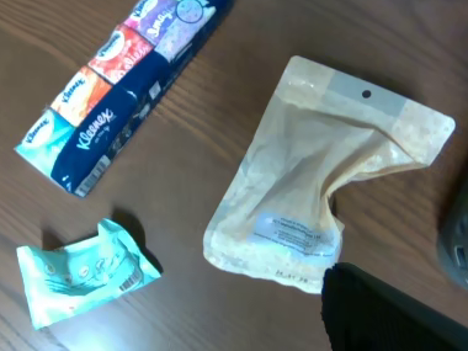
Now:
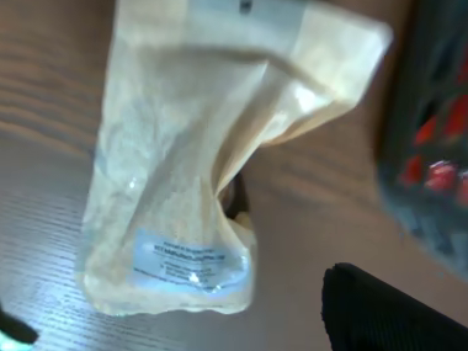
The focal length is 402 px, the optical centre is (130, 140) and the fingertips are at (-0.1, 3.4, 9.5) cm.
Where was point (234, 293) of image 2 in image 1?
[322, 265]
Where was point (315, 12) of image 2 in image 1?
[411, 106]
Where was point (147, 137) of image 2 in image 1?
[281, 156]
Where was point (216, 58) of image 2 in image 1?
[339, 120]
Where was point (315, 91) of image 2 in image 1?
[404, 152]
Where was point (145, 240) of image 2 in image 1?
[267, 216]
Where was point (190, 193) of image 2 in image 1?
[307, 191]
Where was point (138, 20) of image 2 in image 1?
[292, 89]
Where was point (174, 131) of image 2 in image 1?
[301, 156]
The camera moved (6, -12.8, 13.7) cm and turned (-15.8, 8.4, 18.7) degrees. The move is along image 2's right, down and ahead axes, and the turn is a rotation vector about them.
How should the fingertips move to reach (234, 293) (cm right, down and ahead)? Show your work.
Same point in image 1: (322, 265)
Lens distortion: small
Corrected for the turn = (322, 265) rotated by (15.8, -8.4, -18.7) degrees = (261, 96)
Parallax in y = 96 - 293 = -197 px
Pixels from centre = 96 - 140 = -44 px
Depth = (focal length · move down - pixels from centre · move ahead) / parallax = (402 · (-12.8) - (-44) · 13.7) / (-197) = (-5145.6 - (-602.8)) / (-197) = -4542.8 / (-197) = 23.1 cm
Right of the camera = (x - centre x) · depth / focal length = (234 - 130) · 23.1 / 402 = 6.0 cm
Down from the camera = (y - centre y) · depth / focal length = (293 - 140) · 23.1 / 402 = 8.8 cm
Offset = (right, down, depth) - fingertips = (6.0, 8.8, 23.1) - (-0.1, 3.4, 9.5) = (6.1, 5.4, 13.6) cm
Would the fingertips close on that exact spot? no
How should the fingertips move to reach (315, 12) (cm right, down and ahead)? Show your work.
Same point in image 1: (411, 106)
Lens distortion: small
Corrected for the turn = (411, 106) rotated by (15.8, -8.4, -18.7) degrees = (309, -84)
Parallax in y = -84 - 12 = -96 px
Pixels from centre = -84 - 140 = -224 px
Depth = (focal length · move down - pixels from centre · move ahead) / parallax = (402 · (-12.8) - (-224) · 13.7) / (-96) = (-5145.6 - (-3068.8)) / (-96) = -2076.8 / (-96) = 21.6 cm
Right of the camera = (x - centre x) · depth / focal length = (315 - 130) · 21.6 / 402 = 9.9 cm
Down from the camera = (y - centre y) · depth / focal length = (12 - 140) · 21.6 / 402 = -6.9 cm
Offset = (right, down, depth) - fingertips = (9.9, -6.9, 21.6) - (-0.1, 3.4, 9.5) = (10.0, -10.3, 12.1) cm
Would the fingertips close on that exact spot? no
